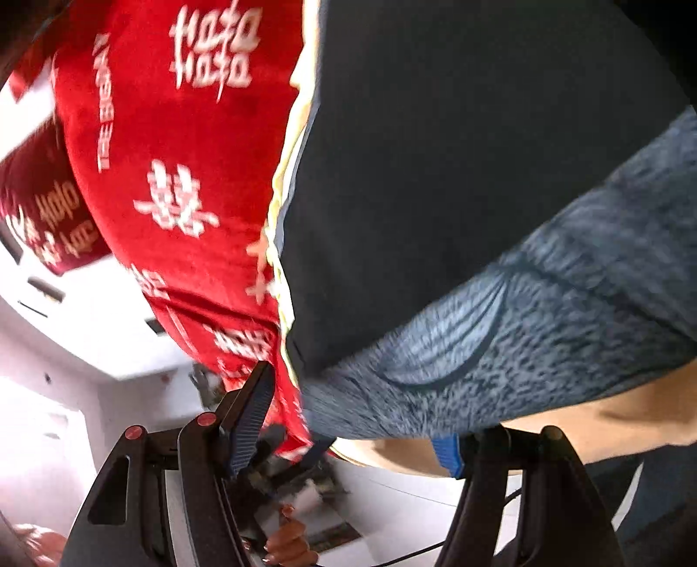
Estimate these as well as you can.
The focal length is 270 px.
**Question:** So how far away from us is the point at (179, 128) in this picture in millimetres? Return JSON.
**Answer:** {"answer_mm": 335}

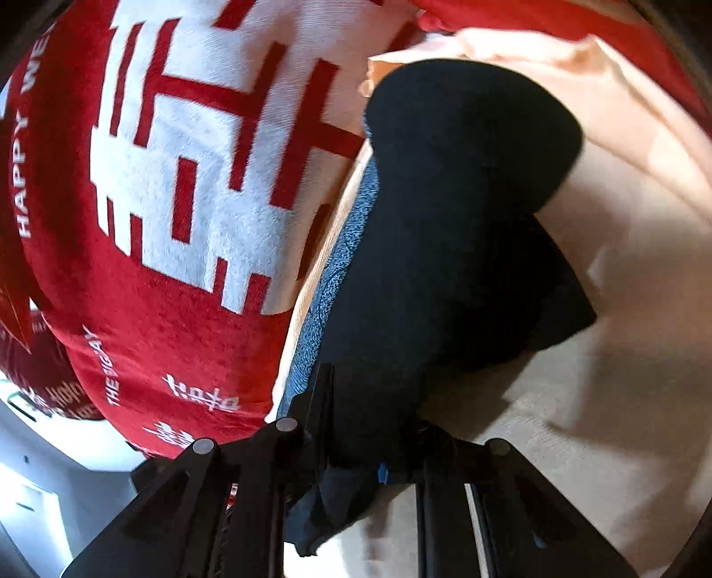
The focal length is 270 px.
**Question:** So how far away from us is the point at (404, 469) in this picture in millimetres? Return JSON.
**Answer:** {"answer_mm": 65}

